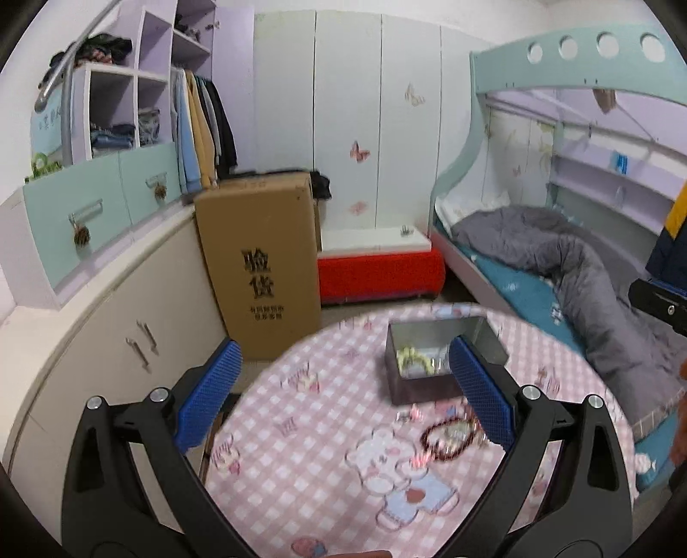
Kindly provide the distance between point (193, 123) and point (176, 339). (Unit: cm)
around 84.5 centimeters
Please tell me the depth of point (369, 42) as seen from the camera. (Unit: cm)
around 114.3 centimeters
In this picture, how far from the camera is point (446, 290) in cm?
around 169.0 centimeters
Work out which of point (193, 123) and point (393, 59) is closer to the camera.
point (193, 123)
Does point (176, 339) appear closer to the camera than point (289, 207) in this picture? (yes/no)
yes
